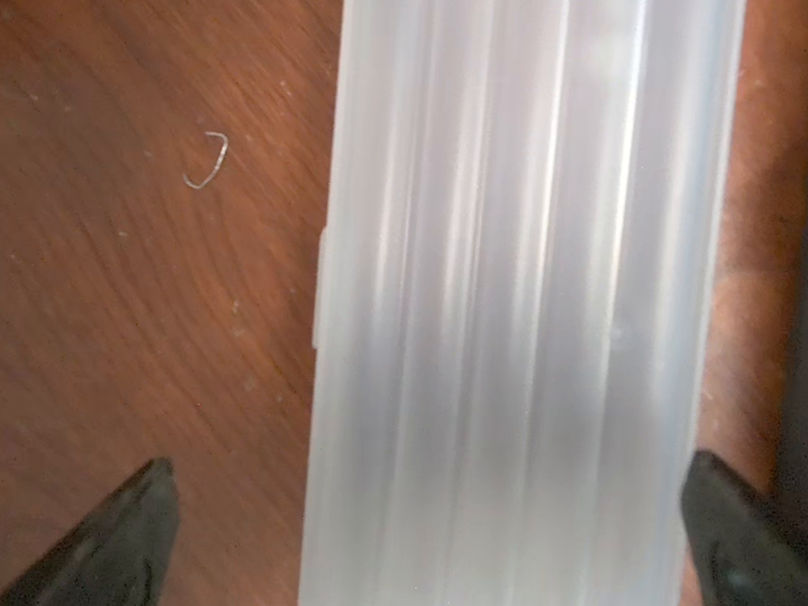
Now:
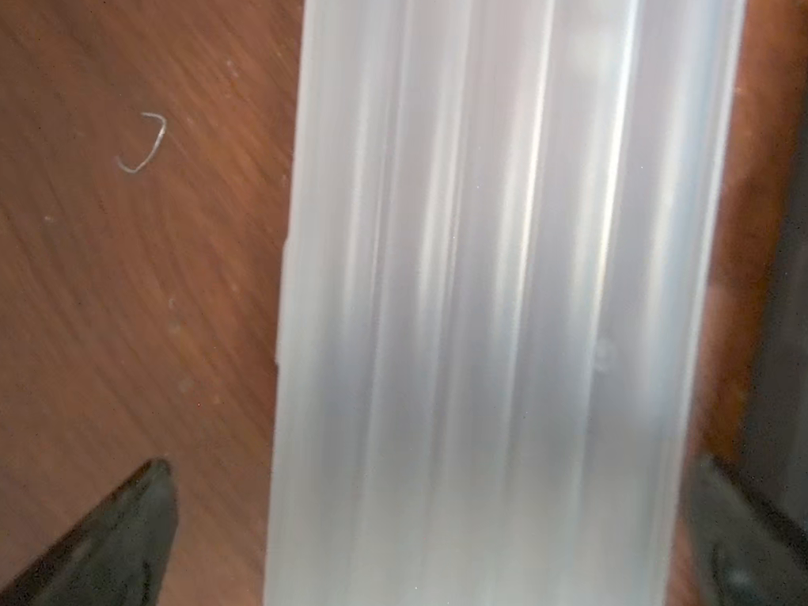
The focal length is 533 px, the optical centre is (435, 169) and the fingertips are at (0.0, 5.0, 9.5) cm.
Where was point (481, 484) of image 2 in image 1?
[504, 472]
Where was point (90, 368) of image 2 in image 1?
[162, 372]
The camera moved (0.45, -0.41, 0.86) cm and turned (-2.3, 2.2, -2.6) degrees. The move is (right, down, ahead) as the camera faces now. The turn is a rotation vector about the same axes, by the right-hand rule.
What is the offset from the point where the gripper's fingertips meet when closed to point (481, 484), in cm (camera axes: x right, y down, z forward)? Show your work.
Match in image 1: (504, 472)
Lens distortion: small
Corrected for the turn = (504, 472) rotated by (2.3, -2.2, 2.6) degrees = (469, 446)
Parallax in y = 446 − 484 = -38 px
Pixels from centre = 446 − 169 = 277 px
Depth = (focal length × move down − pixels from centre × move ahead) / parallax = (533 × (-0.41) − 277 × 0.86) / (-38) = (-218.53 − 238.22) / (-38) = -456.75 / (-38) = 12.0 cm
Right of the camera ≈ 1.1 cm
Down from the camera ≈ 6.6 cm
Offset = (right, down, depth) − fingertips = (1.1, 6.6, 12.0) − (0.0, 5.0, 9.5) = (1.1, 1.6, 2.5) cm
Between the fingers? no
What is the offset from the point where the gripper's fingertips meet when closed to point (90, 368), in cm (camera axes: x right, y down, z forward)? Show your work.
Match in image 1: (162, 372)
Lens distortion: small
Corrected for the turn = (162, 372) rotated by (2.3, -2.2, 2.6) degrees = (131, 339)
Parallax in x = 131 − 90 = 41 px
Pixels from centre = 131 − 435 = -304 px
Depth = (focal length × move right − pixels from centre × move ahead) / parallax = (533 × 0.45 − (-304) × 0.86) / 41 = (239.85 − (-261.44)) / 41 = 501.29 / 41 = 12.2 cm
Right of the camera ≈ -7.9 cm
Down from the camera ≈ 4.2 cm
Offset = (right, down, depth) − fingertips = (-7.9, 4.2, 12.2) − (0.0, 5.0, 9.5) = (-7.9, -0.8, 2.7) cm
Between the fingers? no
